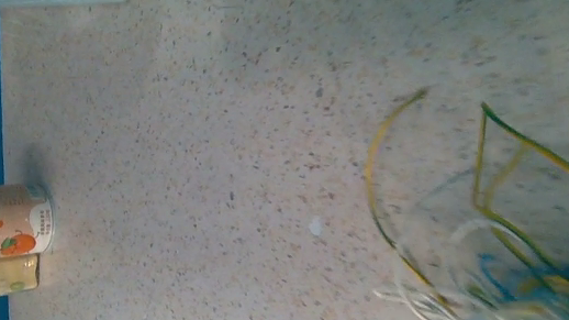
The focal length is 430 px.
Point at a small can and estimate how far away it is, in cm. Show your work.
Location: (8, 219)
Edge pixels: (7, 185), (7, 256)
Apparent size = 256 - 185 = 71 px
Actual size ~ 6.9 cm
Distance = focal length * actual size / apparent size = 430 * 6.9 / 71 = 41.8 cm
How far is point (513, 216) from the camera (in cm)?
16.9
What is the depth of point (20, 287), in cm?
45.5
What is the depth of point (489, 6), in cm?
17.2
